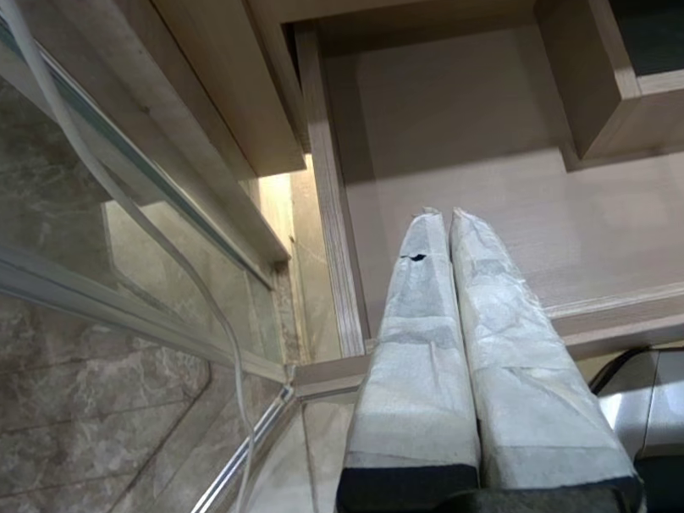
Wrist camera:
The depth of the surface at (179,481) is 62.1 centimeters.
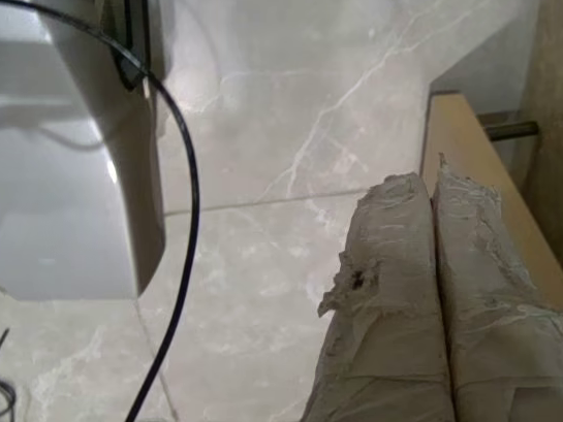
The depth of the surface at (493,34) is 85.0 centimeters.
